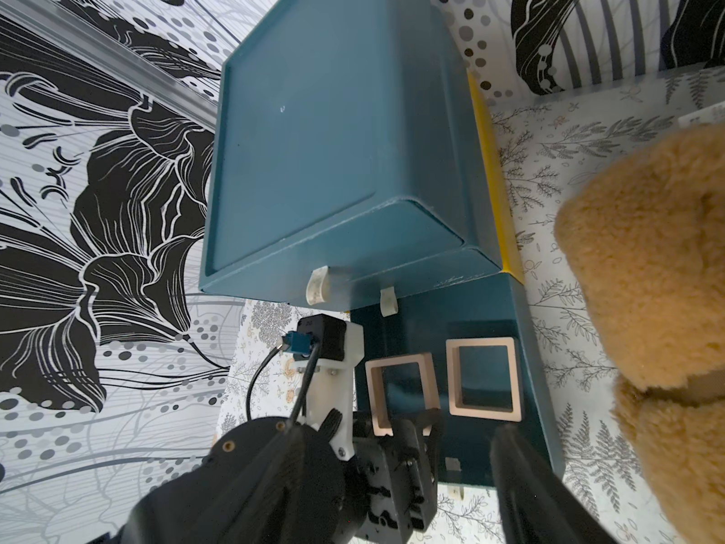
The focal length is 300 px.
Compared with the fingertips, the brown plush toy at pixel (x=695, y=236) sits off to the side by 14.0 cm to the right.
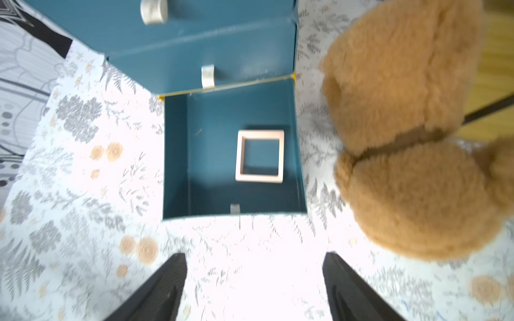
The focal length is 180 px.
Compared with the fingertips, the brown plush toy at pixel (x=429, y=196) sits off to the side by 14.2 cm to the right.
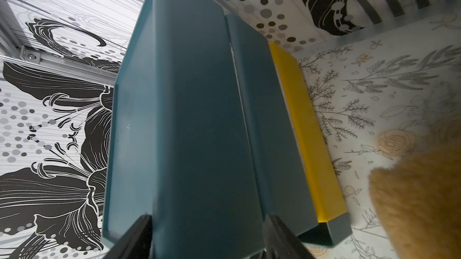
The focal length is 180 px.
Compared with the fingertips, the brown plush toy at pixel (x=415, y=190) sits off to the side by 10.7 cm to the right.
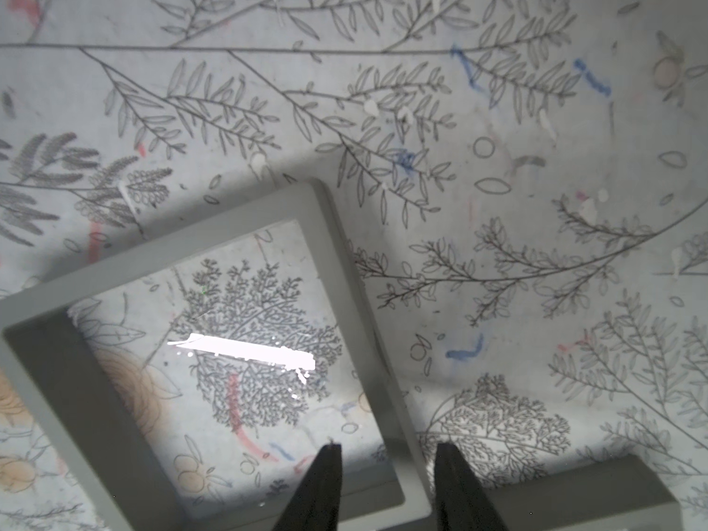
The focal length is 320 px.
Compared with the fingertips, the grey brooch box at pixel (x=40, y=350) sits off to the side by 11.1 cm to the left.
